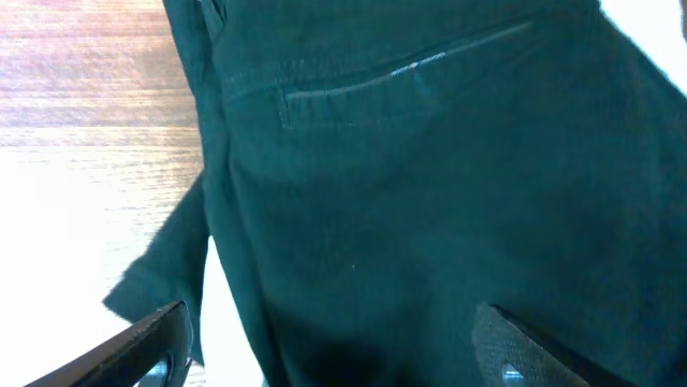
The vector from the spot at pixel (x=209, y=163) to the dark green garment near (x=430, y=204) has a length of 10.8 centimeters.
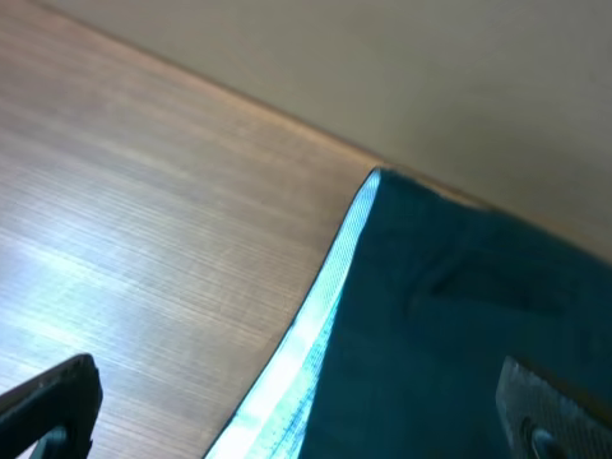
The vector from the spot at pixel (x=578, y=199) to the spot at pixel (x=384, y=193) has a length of 14.6 centimeters.
